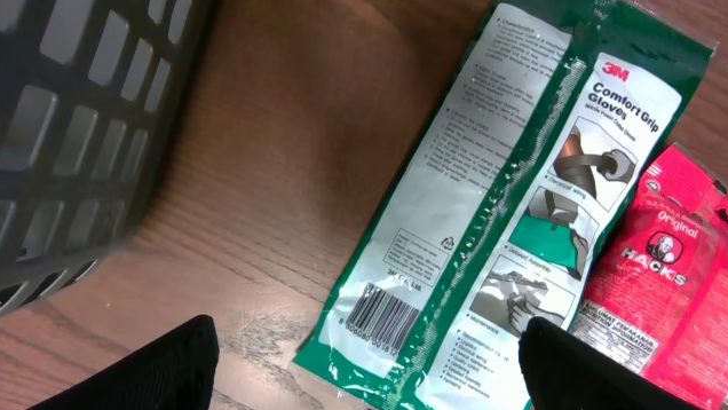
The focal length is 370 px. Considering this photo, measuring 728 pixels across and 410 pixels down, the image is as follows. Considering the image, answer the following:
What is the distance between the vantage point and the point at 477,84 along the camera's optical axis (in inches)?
9.10

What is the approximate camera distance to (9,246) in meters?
0.13

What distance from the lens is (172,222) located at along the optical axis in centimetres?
23.5

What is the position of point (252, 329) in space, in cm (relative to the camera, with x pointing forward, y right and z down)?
(23.4, -7.1, 7.8)

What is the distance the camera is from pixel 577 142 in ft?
0.72

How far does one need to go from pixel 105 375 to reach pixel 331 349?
0.17 m

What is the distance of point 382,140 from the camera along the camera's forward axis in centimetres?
24.0

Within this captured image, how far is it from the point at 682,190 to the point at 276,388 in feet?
0.92

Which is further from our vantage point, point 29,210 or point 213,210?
point 213,210

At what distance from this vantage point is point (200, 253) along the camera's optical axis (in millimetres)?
235

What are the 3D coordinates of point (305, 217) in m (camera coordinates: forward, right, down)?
(0.237, -0.038, 0.008)

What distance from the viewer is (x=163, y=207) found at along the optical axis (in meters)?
0.23

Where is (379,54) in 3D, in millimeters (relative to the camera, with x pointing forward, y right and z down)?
(242, 10, -98)

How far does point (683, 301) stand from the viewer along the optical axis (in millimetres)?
207

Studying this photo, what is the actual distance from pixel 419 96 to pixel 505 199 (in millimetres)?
85

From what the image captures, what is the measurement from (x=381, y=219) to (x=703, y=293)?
0.19 metres

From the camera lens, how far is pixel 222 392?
0.23 m

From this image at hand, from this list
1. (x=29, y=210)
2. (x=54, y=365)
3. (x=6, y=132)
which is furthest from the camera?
(x=54, y=365)

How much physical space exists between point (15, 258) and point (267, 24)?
185 mm

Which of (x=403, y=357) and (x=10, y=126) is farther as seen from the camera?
(x=403, y=357)

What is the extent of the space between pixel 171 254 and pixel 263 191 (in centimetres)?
7.1

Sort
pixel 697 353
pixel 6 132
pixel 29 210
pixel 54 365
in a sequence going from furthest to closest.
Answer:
pixel 54 365, pixel 697 353, pixel 29 210, pixel 6 132

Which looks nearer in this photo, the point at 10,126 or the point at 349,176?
the point at 10,126
